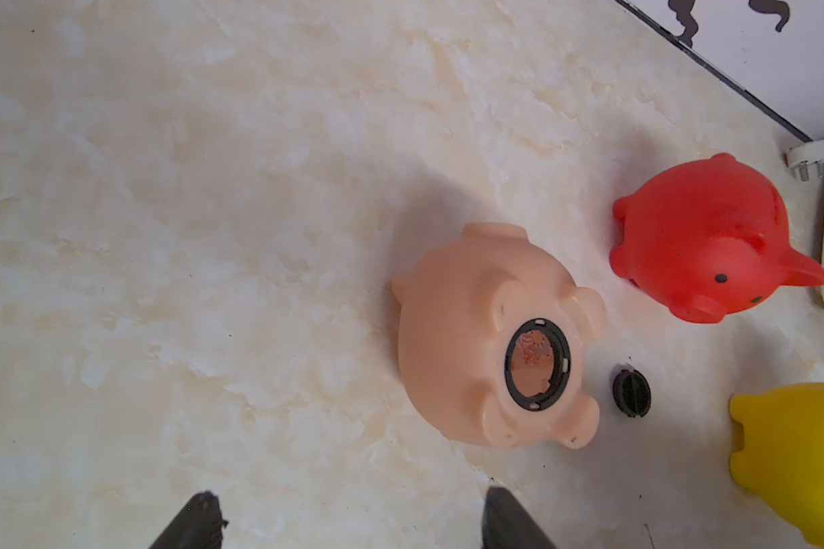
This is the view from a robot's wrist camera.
To move the red piggy bank toward the middle of the image, do I slide it right or left?
Answer:
left
If this photo were printed as a transparency, would the red piggy bank appear on the left or right when viewed face-up?
Answer:
right
